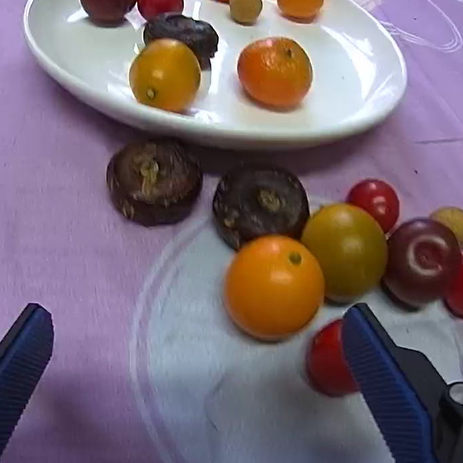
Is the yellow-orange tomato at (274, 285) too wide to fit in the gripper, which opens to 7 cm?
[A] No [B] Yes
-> [A] No
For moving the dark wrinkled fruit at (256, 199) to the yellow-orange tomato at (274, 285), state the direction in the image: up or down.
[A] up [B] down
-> [B] down
